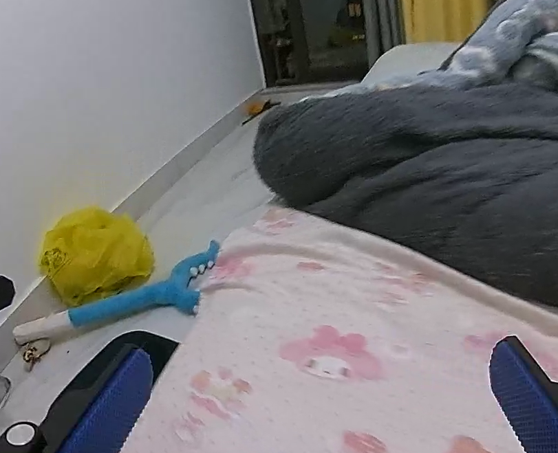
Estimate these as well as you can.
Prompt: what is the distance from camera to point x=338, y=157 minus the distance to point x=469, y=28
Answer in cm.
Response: -129.1

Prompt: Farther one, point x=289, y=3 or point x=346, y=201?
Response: point x=289, y=3

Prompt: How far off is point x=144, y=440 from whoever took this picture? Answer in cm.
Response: 26.2

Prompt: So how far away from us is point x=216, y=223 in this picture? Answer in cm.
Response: 139.9

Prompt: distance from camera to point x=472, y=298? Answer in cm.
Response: 31.0

